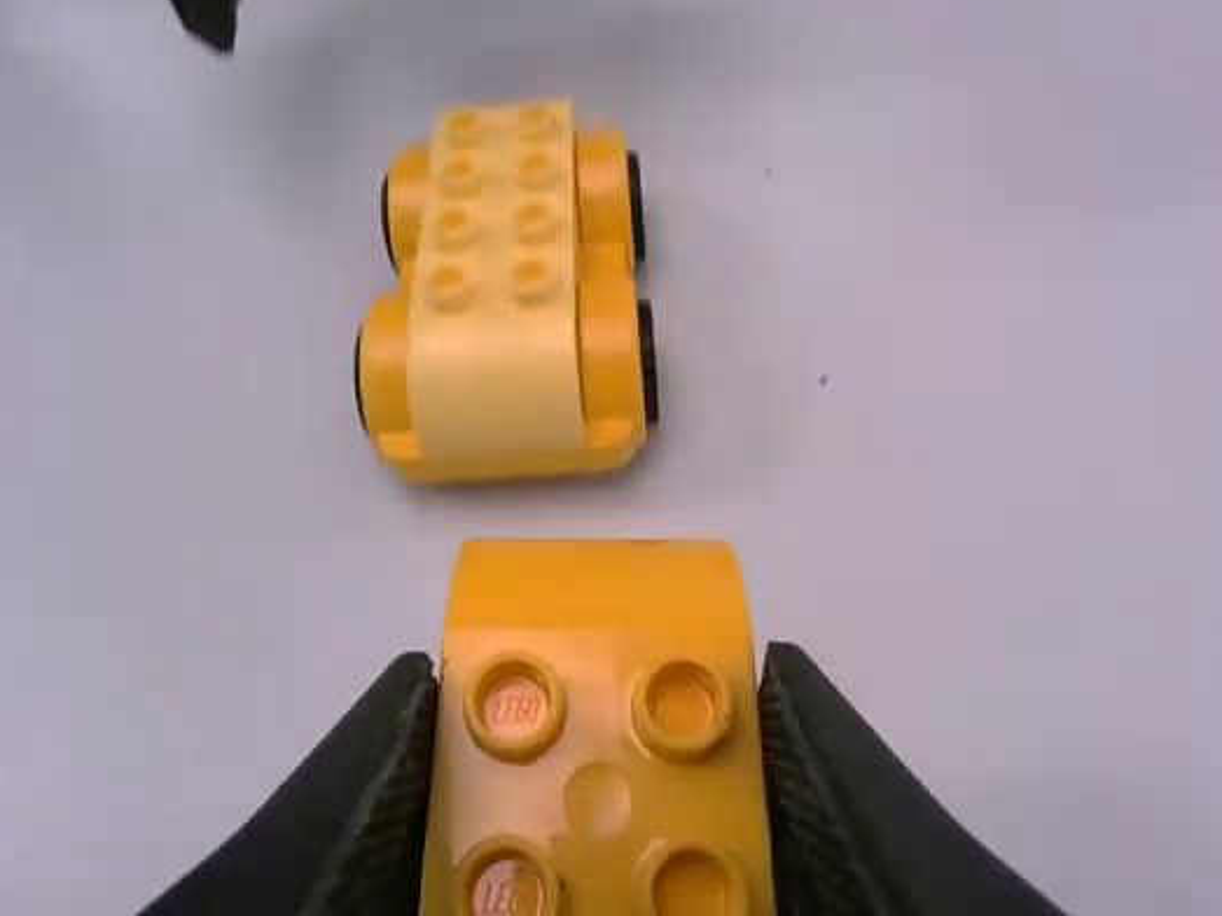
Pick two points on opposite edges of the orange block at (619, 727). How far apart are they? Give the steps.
True size: about 3.0 cm
Opposite edges: (438, 727), (758, 727)
Size in pixels = 758 - 438 = 320 px
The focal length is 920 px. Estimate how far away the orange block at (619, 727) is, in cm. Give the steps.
Distance = focal length * true size / size in pixels = 920 * 3.0 / 320 = 8.6 cm
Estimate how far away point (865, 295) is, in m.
0.214
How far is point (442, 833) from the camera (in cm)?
8.0
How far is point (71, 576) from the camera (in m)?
0.188
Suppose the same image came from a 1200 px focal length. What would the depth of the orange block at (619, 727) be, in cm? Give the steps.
Distance = focal length * true size / size in pixels = 1200 * 3.0 / 320 = 11.2 cm
